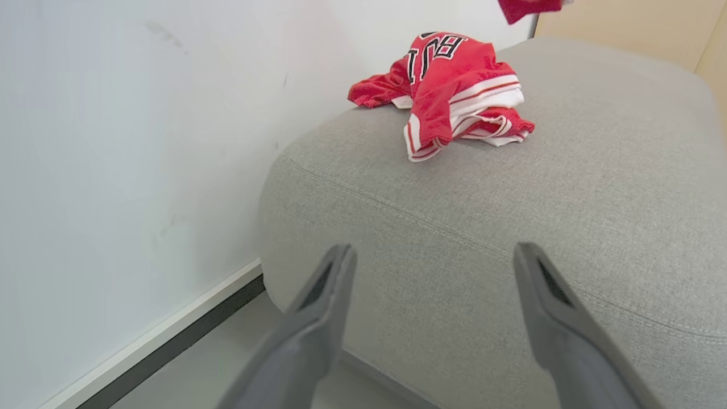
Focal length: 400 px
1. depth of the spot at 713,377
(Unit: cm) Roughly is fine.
27 cm
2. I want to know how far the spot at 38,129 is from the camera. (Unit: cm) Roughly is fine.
41 cm
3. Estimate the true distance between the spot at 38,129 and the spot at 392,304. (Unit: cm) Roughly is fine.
38 cm
